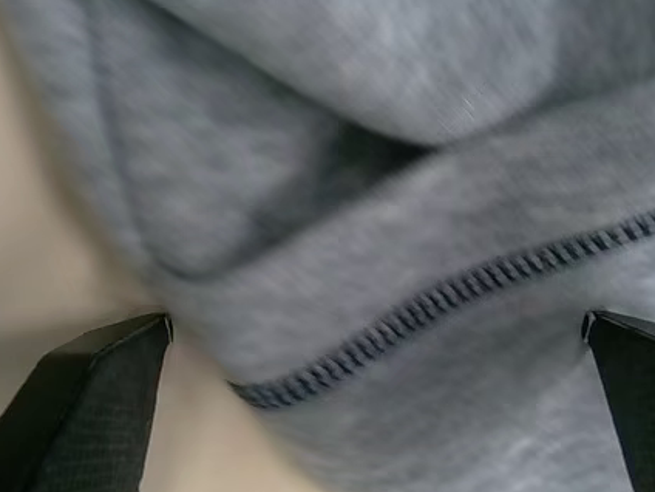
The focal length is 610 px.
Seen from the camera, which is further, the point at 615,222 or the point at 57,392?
the point at 615,222

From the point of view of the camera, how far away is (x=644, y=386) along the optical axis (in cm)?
8.3

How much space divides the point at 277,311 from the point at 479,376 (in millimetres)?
37

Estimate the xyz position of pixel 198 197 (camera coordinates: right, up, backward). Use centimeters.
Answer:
(-1.7, 0.6, -8.0)

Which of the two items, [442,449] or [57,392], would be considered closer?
[57,392]

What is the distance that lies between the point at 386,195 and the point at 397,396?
3.3cm

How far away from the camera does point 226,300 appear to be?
0.080m

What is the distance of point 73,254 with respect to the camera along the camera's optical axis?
0.089 meters

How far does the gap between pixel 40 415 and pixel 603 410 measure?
8.7cm

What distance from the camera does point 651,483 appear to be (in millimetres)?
81

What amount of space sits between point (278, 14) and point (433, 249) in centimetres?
3.9

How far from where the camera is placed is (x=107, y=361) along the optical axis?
73mm

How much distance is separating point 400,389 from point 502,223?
3.0 cm

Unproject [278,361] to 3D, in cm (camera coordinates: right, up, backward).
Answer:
(-0.7, -1.6, -8.4)

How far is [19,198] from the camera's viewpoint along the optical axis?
0.278 feet

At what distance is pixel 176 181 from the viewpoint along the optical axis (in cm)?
7.9

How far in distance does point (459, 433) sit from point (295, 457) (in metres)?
0.027

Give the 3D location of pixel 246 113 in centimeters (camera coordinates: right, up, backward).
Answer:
(-1.0, 1.7, -7.8)

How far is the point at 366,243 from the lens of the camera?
8.5cm

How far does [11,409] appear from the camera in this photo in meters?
0.064
